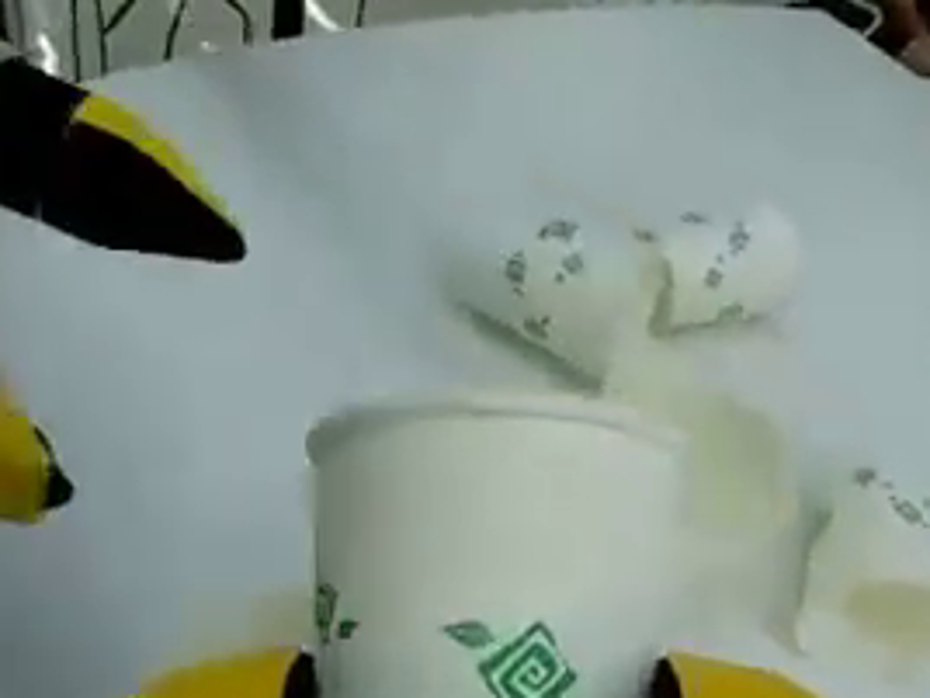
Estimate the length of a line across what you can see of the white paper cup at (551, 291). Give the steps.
True size ≈ 6.4 cm
Edges: (522, 341), (593, 222)
Size in pixels = √((593 − 522)² + (341 − 222)²) = 139 px
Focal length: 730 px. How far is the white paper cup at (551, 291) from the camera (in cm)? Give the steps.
Depth = focal length × true size / size in pixels = 730 × 6.4 / 139 = 33.6 cm
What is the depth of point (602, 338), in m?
0.33
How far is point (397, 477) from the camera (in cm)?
9.9
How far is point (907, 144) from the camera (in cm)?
68.1
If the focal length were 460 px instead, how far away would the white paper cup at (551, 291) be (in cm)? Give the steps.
Depth = focal length × true size / size in pixels = 460 × 6.4 / 139 = 21.2 cm
